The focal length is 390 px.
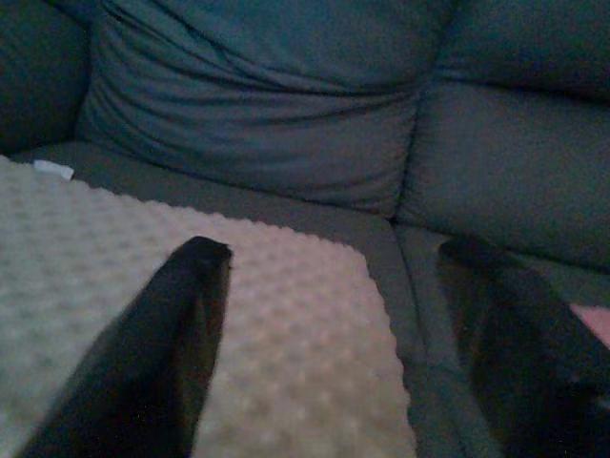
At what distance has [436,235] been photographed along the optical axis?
0.562 meters

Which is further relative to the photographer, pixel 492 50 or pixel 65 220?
pixel 492 50

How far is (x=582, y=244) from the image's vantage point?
548 mm

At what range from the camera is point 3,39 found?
46.1 cm

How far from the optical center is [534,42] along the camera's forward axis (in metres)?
0.523

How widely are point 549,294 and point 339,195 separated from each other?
486 mm

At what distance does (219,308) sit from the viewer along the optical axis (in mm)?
87

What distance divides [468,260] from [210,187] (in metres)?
0.467

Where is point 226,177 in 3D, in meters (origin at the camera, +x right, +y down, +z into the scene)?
(-0.108, -0.066, 0.530)

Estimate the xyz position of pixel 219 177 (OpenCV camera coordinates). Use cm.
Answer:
(-11.8, -6.6, 53.0)

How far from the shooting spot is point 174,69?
50.0cm

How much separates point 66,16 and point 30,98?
0.168 meters

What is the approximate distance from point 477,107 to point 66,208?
1.773 feet

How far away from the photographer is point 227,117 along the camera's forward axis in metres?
0.511

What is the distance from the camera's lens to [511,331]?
67 mm

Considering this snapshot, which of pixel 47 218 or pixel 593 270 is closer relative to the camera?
pixel 47 218

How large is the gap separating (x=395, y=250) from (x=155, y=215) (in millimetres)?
302

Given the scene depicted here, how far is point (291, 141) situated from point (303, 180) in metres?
0.056

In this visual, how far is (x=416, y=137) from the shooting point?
0.579 metres

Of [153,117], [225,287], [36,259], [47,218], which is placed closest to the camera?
[225,287]

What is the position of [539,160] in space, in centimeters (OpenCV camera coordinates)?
(33.6, -9.3, 54.5)

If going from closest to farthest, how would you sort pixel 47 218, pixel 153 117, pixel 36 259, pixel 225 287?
pixel 225 287 < pixel 36 259 < pixel 47 218 < pixel 153 117

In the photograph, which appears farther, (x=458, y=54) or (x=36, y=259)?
(x=458, y=54)
